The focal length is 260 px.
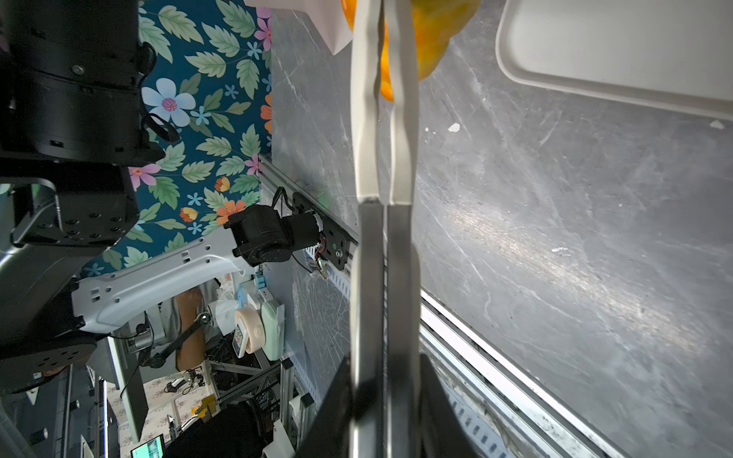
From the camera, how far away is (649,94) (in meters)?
0.168

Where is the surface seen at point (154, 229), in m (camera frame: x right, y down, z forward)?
(-0.543, 0.018, 0.609)

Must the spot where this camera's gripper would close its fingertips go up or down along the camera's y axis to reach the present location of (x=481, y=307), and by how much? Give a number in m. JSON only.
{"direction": "down", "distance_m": 0.040}

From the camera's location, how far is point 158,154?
0.202m

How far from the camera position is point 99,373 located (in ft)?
2.035

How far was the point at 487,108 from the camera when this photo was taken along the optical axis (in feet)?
0.807

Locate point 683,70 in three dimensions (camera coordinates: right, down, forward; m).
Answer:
(0.183, -0.086, 0.156)

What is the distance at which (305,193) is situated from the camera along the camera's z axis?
1.770ft

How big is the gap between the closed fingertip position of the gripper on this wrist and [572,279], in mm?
205

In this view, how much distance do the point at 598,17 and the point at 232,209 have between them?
785 mm

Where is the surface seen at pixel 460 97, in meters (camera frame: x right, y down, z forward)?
(0.080, -0.118, 0.263)

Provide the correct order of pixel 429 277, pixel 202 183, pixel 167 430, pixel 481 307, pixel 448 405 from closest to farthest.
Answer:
pixel 448 405
pixel 481 307
pixel 429 277
pixel 202 183
pixel 167 430

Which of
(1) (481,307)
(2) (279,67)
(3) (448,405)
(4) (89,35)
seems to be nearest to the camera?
(3) (448,405)

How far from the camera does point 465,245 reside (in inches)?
11.35

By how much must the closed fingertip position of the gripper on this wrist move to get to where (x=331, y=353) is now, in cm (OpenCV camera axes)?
(-11.2, 22.2, 47.0)

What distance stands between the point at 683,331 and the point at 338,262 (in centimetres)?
41.1

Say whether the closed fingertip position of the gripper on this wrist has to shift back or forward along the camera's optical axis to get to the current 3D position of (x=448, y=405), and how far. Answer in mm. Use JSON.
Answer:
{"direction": "back", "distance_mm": 32}

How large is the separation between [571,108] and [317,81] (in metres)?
0.383

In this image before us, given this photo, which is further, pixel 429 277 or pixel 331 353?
pixel 331 353

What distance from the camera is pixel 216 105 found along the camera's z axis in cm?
59.4

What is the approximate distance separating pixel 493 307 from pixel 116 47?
1.188 ft

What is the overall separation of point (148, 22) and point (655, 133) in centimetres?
74.5

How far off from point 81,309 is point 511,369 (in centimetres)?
50.9

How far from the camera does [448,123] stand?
0.914ft

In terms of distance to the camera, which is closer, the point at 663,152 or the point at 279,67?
the point at 663,152

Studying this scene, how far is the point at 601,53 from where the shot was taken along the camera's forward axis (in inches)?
7.12
